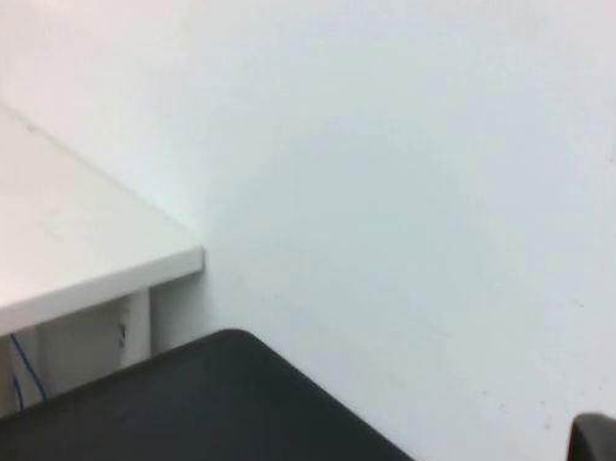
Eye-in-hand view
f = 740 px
What is the depth value of the surface at (514, 441)? Round it.
Depth: 58 centimetres.
what's the real distance the surface at (354, 0) to the surface at (514, 441)
Round it.
36 centimetres or so.
Could you figure out which of the surface at (354, 0) and the surface at (349, 289) is farther away?
The surface at (349, 289), it's more distant.
The surface at (388, 215) — depth? Round it.
Roughly 62 centimetres.
From where this photo was taken, how far away is the surface at (441, 152)? Round it.
Roughly 55 centimetres from the viewpoint.
